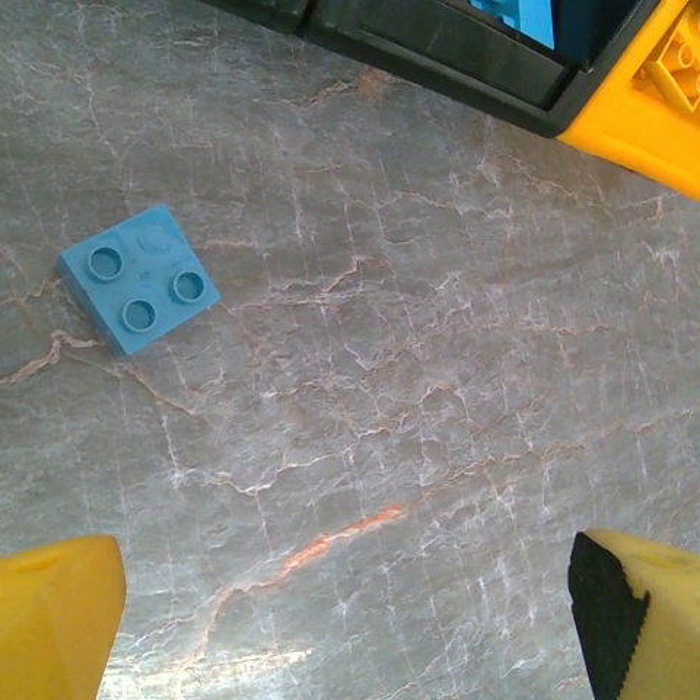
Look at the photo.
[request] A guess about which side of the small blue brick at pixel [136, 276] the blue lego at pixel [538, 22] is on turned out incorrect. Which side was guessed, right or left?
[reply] left
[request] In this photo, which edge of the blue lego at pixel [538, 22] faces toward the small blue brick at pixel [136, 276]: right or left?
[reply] left
